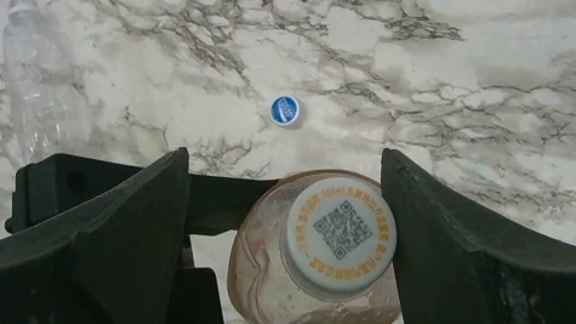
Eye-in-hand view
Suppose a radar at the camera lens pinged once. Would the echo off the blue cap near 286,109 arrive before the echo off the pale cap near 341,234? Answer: no
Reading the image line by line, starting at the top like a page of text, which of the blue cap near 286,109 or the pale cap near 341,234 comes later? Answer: the pale cap
